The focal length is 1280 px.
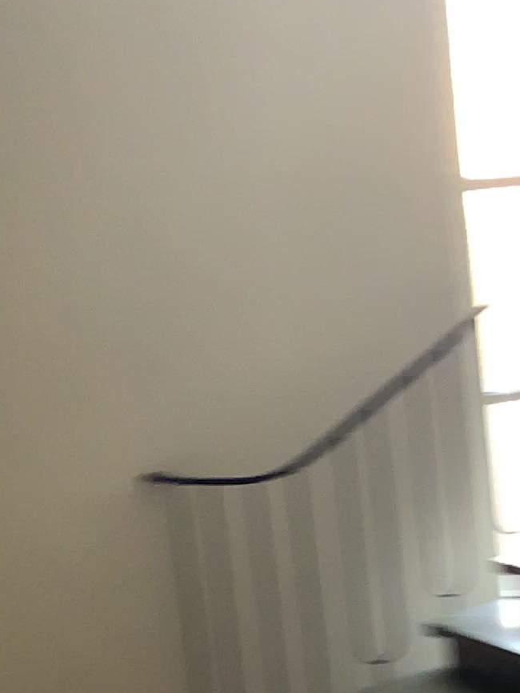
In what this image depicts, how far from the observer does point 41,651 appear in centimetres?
420

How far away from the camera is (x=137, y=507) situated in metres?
4.33

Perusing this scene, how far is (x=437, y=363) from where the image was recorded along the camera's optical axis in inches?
185

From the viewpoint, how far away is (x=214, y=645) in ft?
14.2

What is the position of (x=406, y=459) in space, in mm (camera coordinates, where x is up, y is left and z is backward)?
(-415, -541, -4664)

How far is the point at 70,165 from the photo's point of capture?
423 centimetres

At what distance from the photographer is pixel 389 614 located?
461cm

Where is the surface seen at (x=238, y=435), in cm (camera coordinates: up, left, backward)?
(-31, 7, -445)

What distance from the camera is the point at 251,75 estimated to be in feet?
14.6

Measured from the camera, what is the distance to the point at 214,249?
440 cm

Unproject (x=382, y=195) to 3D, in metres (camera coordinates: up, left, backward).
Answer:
(0.54, -0.44, -4.63)

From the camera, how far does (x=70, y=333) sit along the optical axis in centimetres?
423
